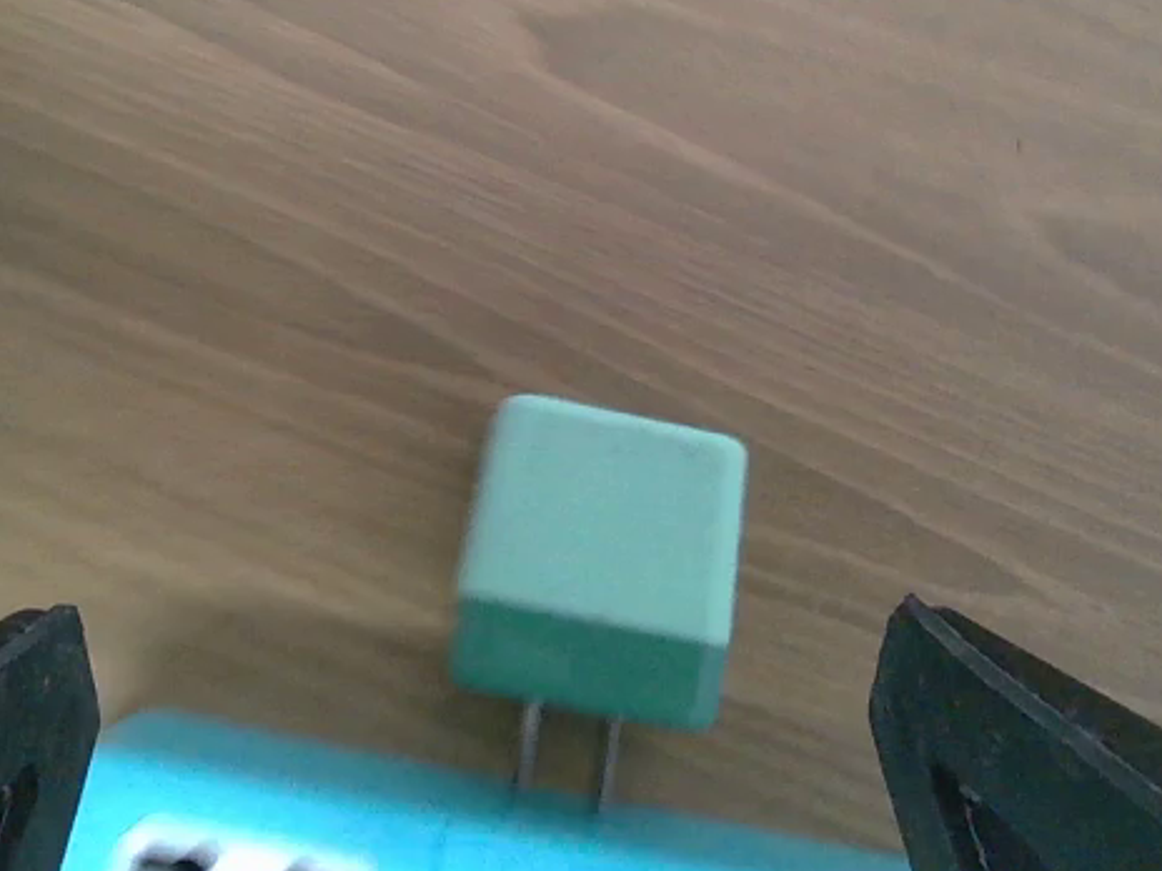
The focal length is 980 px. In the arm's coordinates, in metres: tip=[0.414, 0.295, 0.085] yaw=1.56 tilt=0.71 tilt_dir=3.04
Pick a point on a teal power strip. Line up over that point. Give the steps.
Teal power strip: pixel (209, 822)
Going straight down, the gripper lands at: (460, 633)
Gap right in the picture ≈ -0.034 m
Gap up in the picture ≈ -0.024 m
Picture right, in the arm's axes = (cos(yaw), sin(yaw)) = (cos(1.56), sin(1.56)) = (0.011, 1.000)
Picture up, in the arm's axes = (-sin(yaw), cos(yaw)) = (-1.000, 0.011)
Move = gap right × picture right + gap up × picture up = -0.034 × (0.011, 1.000) + (-0.024) × (-1.000, 0.011) = (0.024, -0.034) m
Goal = tip + move = (0.414, 0.295) + (0.024, -0.034) = (0.438, 0.261) m
Distance to move = √(0.024² + (-0.034)²) = 0.042 m
Lined up before moving (within 0.02 m)? 0.042 ≥ 0.02, so no
